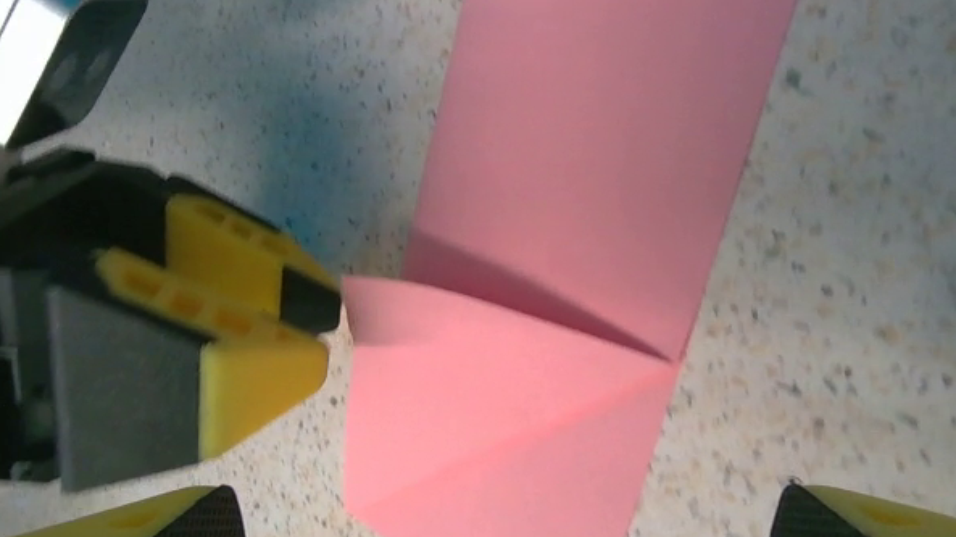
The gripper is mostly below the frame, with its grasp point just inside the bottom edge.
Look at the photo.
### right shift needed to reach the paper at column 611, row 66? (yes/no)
yes

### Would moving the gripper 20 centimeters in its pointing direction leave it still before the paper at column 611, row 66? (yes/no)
no

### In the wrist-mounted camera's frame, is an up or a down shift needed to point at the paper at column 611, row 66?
up

